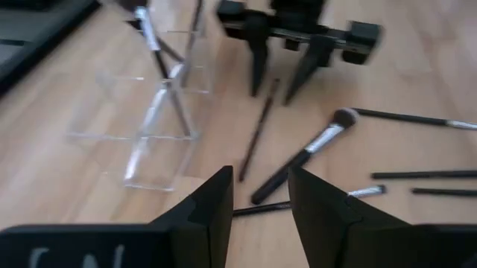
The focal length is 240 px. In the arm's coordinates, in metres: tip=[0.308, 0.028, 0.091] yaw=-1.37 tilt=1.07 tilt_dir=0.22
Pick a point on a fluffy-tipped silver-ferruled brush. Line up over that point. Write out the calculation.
Fluffy-tipped silver-ferruled brush: at (343, 121)
Going straight down, the gripper lands at: (259, 244)
Offset right in the picture ≈ 0.087 m
Offset up in the picture ≈ 0.106 m
Picture right, in the arm's axes = (cos(yaw), sin(yaw)) = (cos(-1.37), sin(-1.37)) = (0.199, -0.980)
Picture up, in the arm's axes = (-sin(yaw), cos(yaw)) = (0.980, 0.199)
Move = offset right * picture right + offset up * picture up = 0.087 * (0.199, -0.980) + 0.106 * (0.980, 0.199) = (0.121, -0.064) m
New position = tip + move = (0.308, 0.028) + (0.121, -0.064) = (0.429, -0.036) m
Distance to move = sqrt(0.121^2 + (-0.064)^2) = 0.137 m
Lined up to begin with (within 0.02 m)? 0.137 >= 0.02, so no
